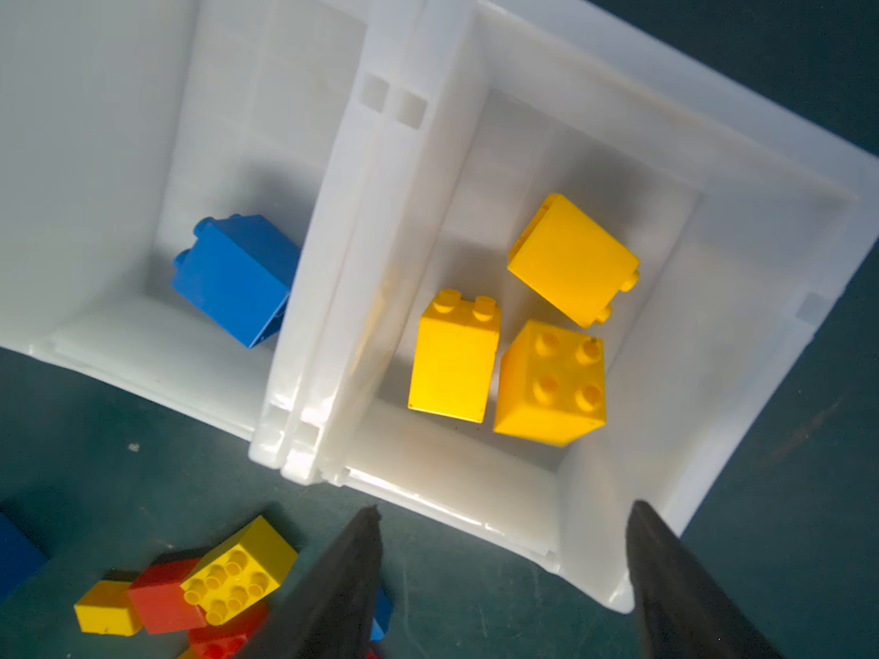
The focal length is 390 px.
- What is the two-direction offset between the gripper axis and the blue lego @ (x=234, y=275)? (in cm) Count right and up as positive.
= [-10, 3]
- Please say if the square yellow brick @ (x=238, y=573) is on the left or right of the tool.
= left
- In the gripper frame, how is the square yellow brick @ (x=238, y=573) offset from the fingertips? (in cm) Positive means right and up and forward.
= [-14, -12, 7]
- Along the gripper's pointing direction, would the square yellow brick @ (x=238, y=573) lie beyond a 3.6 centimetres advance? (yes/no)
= yes
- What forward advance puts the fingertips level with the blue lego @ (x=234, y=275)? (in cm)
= 8
